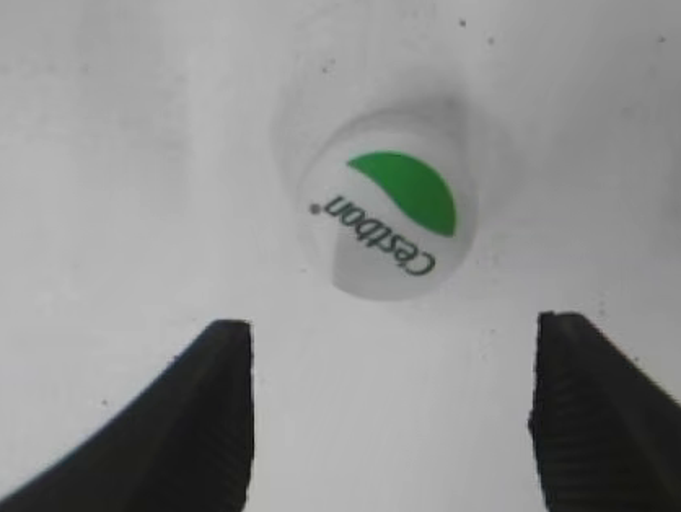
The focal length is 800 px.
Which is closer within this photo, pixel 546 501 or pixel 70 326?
pixel 546 501

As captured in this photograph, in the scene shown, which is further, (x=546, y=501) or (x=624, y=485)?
(x=546, y=501)

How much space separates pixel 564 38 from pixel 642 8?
0.013 metres

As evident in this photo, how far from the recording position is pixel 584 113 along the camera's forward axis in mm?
131

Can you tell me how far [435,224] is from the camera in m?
0.128

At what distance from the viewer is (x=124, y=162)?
0.142 m

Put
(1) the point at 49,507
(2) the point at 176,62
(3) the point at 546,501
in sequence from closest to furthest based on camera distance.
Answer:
1. (1) the point at 49,507
2. (3) the point at 546,501
3. (2) the point at 176,62

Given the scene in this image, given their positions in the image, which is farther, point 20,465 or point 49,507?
point 20,465

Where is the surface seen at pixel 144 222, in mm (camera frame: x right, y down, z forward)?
(-35, -6, 145)

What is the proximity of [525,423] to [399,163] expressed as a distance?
6.0cm

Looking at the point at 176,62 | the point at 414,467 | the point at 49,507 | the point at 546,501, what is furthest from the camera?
the point at 414,467

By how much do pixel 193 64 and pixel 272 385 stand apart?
0.200ft

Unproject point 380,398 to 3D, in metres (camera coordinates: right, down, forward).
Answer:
(0.008, 0.027, 0.153)

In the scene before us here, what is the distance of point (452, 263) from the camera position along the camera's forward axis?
0.131m

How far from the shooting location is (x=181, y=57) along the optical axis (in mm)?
135

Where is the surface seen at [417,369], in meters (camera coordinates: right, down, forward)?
(0.015, 0.021, 0.150)

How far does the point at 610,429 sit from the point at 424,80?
0.068 metres

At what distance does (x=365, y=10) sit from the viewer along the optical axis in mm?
129

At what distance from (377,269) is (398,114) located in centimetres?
2.7

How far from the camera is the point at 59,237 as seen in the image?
0.486ft

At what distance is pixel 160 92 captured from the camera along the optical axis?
0.137 m

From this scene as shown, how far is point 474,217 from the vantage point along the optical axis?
0.130 m

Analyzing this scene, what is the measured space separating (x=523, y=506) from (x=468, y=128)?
7.6 centimetres
